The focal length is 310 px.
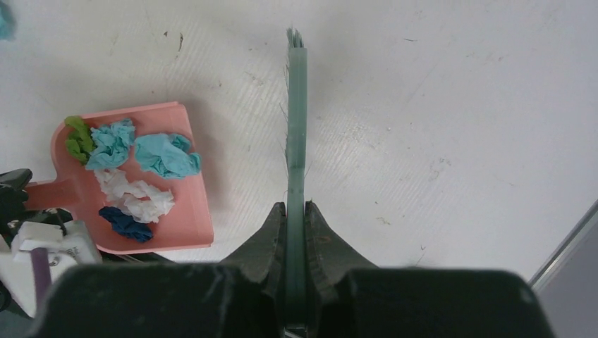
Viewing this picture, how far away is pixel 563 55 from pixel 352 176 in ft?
0.800

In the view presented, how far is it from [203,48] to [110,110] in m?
0.120

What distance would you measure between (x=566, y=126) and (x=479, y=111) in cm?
9.7

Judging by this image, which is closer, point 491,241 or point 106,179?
point 106,179

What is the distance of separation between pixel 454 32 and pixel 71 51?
15.25 inches

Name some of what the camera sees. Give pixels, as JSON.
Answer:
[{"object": "brush", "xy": [296, 141]}]

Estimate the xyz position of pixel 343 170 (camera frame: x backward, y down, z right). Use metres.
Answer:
(-0.333, 0.003, 0.052)

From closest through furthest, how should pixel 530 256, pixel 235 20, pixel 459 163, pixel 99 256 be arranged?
pixel 99 256, pixel 235 20, pixel 459 163, pixel 530 256

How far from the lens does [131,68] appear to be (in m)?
0.312

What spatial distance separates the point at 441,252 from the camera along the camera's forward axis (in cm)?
35.2

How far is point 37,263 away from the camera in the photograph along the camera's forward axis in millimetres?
177

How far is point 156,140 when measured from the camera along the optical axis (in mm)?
295

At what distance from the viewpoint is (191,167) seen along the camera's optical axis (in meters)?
0.292

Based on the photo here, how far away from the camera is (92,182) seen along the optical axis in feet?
1.026

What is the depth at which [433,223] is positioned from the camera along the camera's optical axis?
0.345 metres

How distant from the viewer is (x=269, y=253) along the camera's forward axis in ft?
0.265

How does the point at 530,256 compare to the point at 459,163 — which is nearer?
the point at 459,163

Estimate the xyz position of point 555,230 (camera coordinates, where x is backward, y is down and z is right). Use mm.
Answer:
(-345, 74, 302)
